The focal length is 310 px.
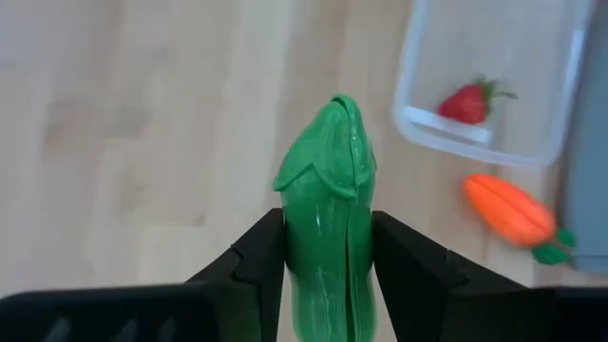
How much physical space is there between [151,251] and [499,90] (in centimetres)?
32.0

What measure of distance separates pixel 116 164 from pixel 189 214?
0.235 ft

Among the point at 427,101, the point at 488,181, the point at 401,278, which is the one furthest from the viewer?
the point at 427,101

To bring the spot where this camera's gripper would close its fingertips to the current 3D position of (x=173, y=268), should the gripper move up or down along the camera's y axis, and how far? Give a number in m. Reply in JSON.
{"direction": "down", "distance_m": 0.056}

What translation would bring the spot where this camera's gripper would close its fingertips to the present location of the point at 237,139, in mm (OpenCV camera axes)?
(-66, -48, 143)

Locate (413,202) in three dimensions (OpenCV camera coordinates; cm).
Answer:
(9.0, 2.4, 25.6)

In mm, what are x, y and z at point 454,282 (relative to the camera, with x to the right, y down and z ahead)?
(29, 21, 60)

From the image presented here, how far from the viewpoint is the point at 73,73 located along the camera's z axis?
0.25 m

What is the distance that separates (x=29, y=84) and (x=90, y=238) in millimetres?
135

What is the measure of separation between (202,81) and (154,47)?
0.05 meters

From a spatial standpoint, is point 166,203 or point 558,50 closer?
point 166,203

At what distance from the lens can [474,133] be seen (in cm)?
26.1

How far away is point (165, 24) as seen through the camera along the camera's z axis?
0.26 meters

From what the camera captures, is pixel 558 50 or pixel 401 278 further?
pixel 558 50

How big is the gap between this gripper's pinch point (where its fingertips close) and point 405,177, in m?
0.17

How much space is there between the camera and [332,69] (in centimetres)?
25.9

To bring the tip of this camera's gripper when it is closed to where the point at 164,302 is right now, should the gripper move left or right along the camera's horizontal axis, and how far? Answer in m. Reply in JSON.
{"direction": "left", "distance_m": 0.026}

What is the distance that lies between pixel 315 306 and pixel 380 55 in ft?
0.75

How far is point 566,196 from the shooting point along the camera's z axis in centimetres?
25.6

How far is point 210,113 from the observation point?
0.25 meters

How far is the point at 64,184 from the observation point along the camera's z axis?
244mm

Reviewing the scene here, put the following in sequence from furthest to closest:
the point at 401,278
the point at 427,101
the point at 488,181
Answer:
the point at 427,101, the point at 488,181, the point at 401,278

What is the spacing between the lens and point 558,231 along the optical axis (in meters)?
0.24

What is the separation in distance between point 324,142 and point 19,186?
0.28 metres

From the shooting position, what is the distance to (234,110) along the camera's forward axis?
0.832 feet

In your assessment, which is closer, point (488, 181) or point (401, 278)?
point (401, 278)

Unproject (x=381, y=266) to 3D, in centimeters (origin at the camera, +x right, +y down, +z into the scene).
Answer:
(2.3, 2.8, 9.4)
